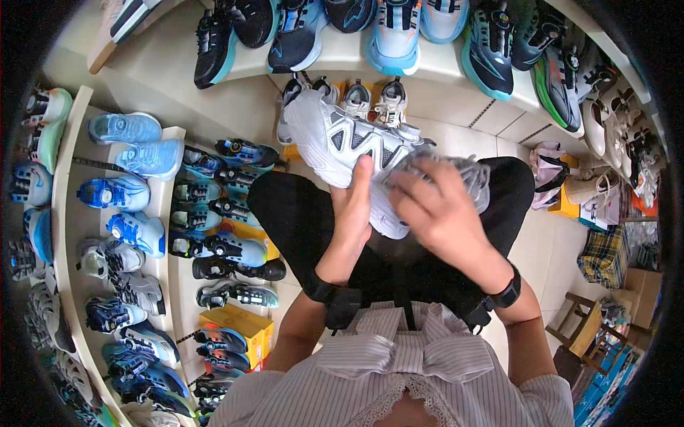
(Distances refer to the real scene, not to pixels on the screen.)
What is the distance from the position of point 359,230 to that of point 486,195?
0.163m

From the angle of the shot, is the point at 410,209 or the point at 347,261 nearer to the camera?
the point at 410,209

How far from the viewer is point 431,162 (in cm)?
20.1

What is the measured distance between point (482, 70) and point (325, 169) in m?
0.317

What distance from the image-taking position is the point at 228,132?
24.29 inches

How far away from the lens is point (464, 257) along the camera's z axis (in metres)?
0.203

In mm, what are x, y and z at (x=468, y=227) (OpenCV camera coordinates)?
(127, 9, 192)

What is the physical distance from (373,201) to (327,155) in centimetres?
8.4

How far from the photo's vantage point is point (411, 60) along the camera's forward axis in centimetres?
26.5

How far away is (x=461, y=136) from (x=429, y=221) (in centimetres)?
89.8

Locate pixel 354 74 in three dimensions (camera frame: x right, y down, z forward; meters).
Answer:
(0.050, -0.525, 0.674)

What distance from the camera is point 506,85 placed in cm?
23.2

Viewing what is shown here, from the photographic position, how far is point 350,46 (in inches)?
13.09

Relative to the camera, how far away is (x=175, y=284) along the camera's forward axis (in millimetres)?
639

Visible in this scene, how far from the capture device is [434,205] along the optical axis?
0.190 meters

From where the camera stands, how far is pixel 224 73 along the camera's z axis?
35.4 centimetres

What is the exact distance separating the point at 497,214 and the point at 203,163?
0.888 m

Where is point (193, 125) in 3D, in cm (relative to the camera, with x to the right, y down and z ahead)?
(-48.2, -30.6, 55.2)

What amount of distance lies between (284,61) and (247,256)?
61.0cm
